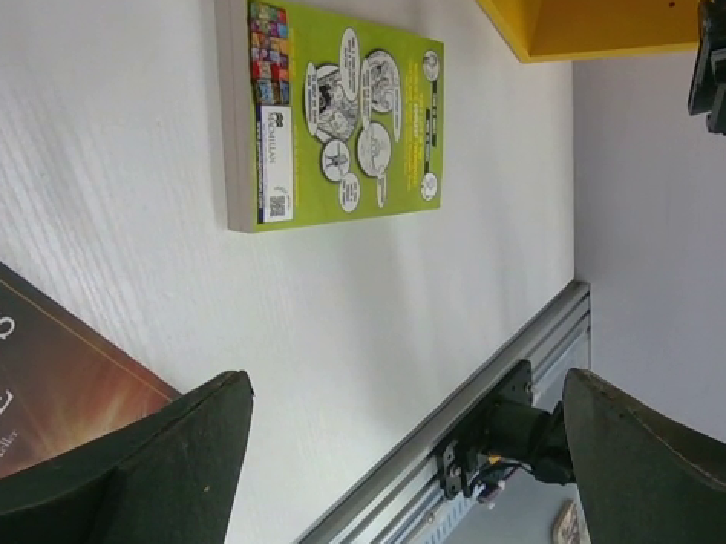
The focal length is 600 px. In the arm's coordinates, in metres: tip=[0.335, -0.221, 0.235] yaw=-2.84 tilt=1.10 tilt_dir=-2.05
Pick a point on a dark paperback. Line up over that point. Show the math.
Dark paperback: pixel (14, 383)
Spot straight below the gripper: (43, 303)
Error right in the picture: about -0.017 m
Error up in the picture: about -0.034 m
Picture right, in the arm's axes = (cos(yaw), sin(yaw)) = (cos(-2.84), sin(-2.84)) = (-0.955, -0.297)
Picture up, in the arm's axes = (-sin(yaw), cos(yaw)) = (0.297, -0.955)
Move = error right * picture right + error up * picture up = -0.017 * (-0.955, -0.297) + (-0.034) * (0.297, -0.955) = (0.006, 0.038) m
Target = tip + move = (0.335, -0.221) + (0.006, 0.038) = (0.341, -0.183) m
Distance to move = sqrt(0.006^2 + 0.038^2) = 0.038 m
Lined up before the move (within 0.02 m)? 0.038 >= 0.02, so no
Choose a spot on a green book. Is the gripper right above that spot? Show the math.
Green book: pixel (330, 97)
Spot straight below the gripper: (43, 303)
Error right in the picture: about 0.174 m
Error up in the picture: about 0.109 m
Picture right, in the arm's axes = (cos(yaw), sin(yaw)) = (cos(-2.84), sin(-2.84)) = (-0.955, -0.297)
Picture up, in the arm's axes = (-sin(yaw), cos(yaw)) = (0.297, -0.955)
Move = error right * picture right + error up * picture up = 0.174 * (-0.955, -0.297) + 0.109 * (0.297, -0.955) = (-0.134, -0.156) m
Target = tip + move = (0.335, -0.221) + (-0.134, -0.156) = (0.201, -0.377) m
Distance to move = sqrt((-0.134)^2 + (-0.156)^2) = 0.206 m
Lined up (within 0.02 m)? 0.206 >= 0.02, so no
